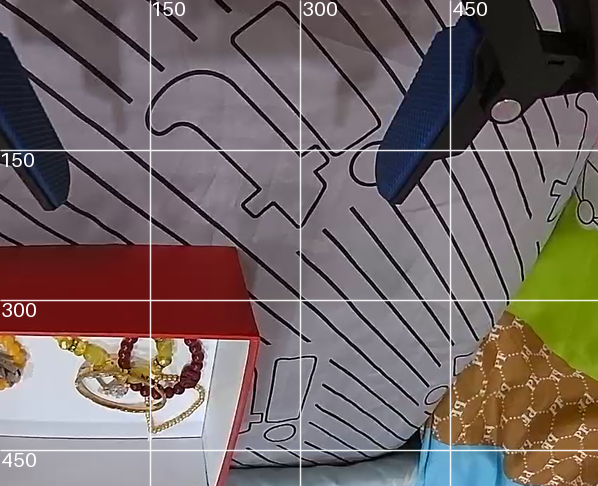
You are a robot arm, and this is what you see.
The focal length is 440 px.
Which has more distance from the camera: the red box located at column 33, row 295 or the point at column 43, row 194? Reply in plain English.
Measured from the camera, the farther of the point at column 43, row 194 and the red box located at column 33, row 295 is the red box located at column 33, row 295.
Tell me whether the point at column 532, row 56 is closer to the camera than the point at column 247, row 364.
yes
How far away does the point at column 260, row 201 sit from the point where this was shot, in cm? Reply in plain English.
The estimated depth of the point at column 260, row 201 from the camera is 21.3 centimetres.
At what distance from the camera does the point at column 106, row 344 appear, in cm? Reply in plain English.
The estimated depth of the point at column 106, row 344 from the camera is 23.4 centimetres.
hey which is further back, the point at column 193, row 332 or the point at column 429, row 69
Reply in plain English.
Of the point at column 193, row 332 and the point at column 429, row 69, the more remote from the camera is the point at column 193, row 332.
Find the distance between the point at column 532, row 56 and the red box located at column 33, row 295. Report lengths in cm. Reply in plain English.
The distance separating the point at column 532, row 56 and the red box located at column 33, row 295 is roughly 18.6 centimetres.
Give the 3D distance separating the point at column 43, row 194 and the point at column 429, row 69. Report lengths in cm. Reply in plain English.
Going straight from the point at column 43, row 194 to the point at column 429, row 69 covers 9.6 centimetres.
